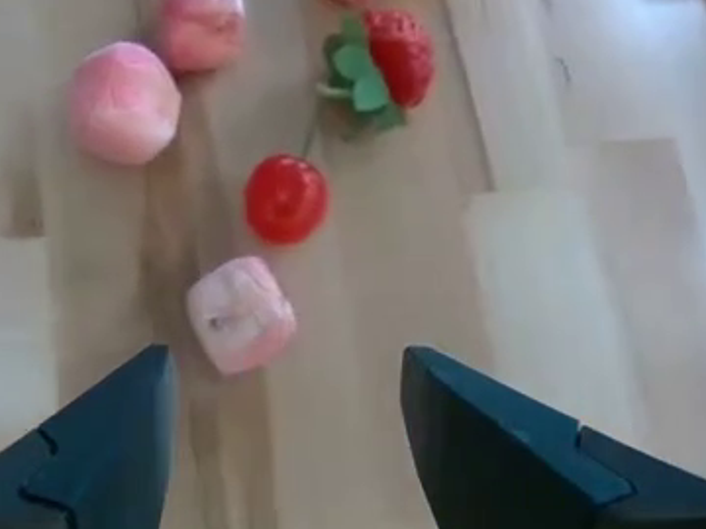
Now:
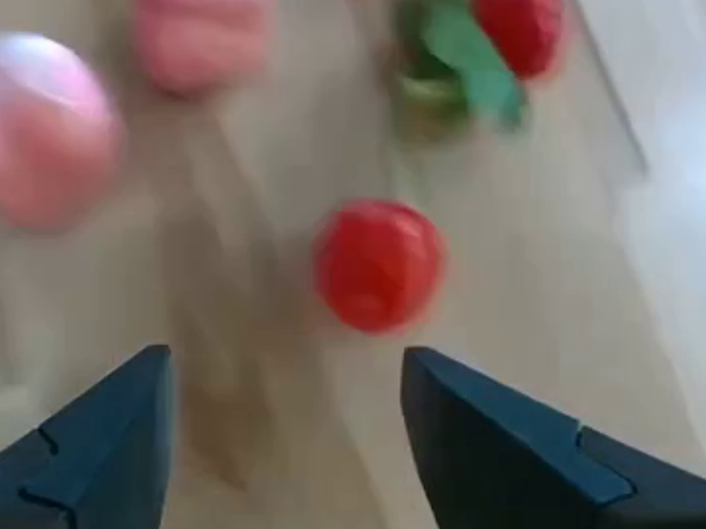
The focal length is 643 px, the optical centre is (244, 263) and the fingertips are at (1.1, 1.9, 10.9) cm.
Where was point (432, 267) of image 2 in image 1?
[321, 205]
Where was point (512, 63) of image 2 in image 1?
[392, 89]
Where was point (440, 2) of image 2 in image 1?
[348, 41]
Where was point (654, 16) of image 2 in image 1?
[516, 88]
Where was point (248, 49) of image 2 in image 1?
[226, 51]
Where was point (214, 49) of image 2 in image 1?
[205, 48]
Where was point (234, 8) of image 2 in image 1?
[222, 23]
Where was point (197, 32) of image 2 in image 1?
[196, 34]
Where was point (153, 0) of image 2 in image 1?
[172, 9]
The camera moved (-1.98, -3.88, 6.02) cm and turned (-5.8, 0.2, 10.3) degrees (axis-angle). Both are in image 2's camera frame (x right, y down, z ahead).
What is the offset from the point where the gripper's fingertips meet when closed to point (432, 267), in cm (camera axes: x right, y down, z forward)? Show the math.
In image 1: (321, 205)
Lens distortion: small
With the camera's turn undone = (321, 205) rotated by (5.8, -0.2, -10.3) degrees = (302, 126)
Disparity in y = 126 − 267 = -141 px
Pixels from centre = 126 − 263 = -137 px
Depth = (focal length × move down − pixels from centre × move ahead) / disparity = (643 × (-3.88) − (-137) × 6.02) / (-141) = (-2494.84 − (-824.74)) / (-141) = -1670.1 / (-141) = 11.8 cm
Right of the camera = (x − centre x) × depth / focal length = (432 − 244) × 11.8 / 643 = 3.5 cm
Down from the camera = (y − centre y) × depth / focal length = (267 − 263) × 11.8 / 643 = 0.1 cm
Offset = (right, down, depth) − fingertips = (3.5, 0.1, 11.8) − (1.1, 1.9, 10.9) = (2.4, -1.8, 0.9) cm
Is that point where the fingertips would close? maybe
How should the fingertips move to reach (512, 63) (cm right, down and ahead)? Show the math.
In image 1: (392, 89)
Lens distortion: small
With the camera's turn undone = (392, 89) rotated by (5.8, -0.2, -10.3) degrees = (354, -7)
Disparity in x = 354 − 512 = -158 px
Pixels from centre = 354 − 244 = 110 px
Depth = (focal length × move right − pixels from centre × move ahead) / disparity = (643 × (-1.98) − 110 × 6.02) / (-158) = (-1273.14 − 662.2) / (-158) = -1935.34 / (-158) = 12.2 cm
Right of the camera = (x − centre x) × depth / focal length = (512 − 244) × 12.2 / 643 = 5.1 cm
Down from the camera = (y − centre y) × depth / focal length = (63 − 263) × 12.2 / 643 = -3.8 cm
Offset = (right, down, depth) − fingertips = (5.1, -3.8, 12.2) − (1.1, 1.9, 10.9) = (4.0, -5.7, 1.3) cm
Is that point where the fingertips would close? no
